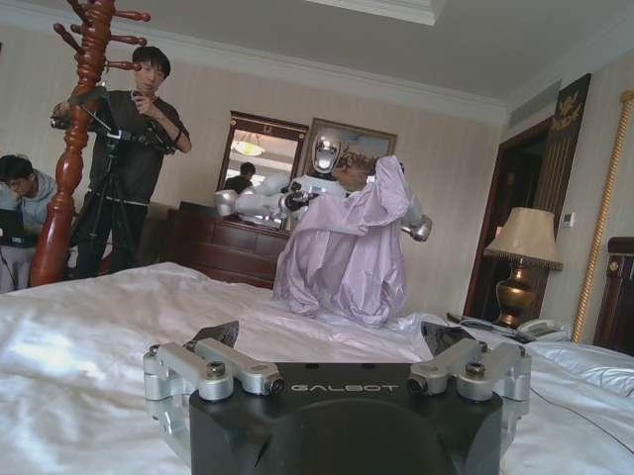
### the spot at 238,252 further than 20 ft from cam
No

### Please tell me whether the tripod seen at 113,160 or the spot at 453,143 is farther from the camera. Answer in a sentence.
In this photo, of the tripod seen at 113,160 and the spot at 453,143, the more distant one is the spot at 453,143.

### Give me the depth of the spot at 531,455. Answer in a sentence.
The distance between the camera and the spot at 531,455 comes out to 1.8 ft.

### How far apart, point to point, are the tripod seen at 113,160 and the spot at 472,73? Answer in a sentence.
In the real scene, the tripod seen at 113,160 and the spot at 472,73 are separated by 9.4 ft, point to point.

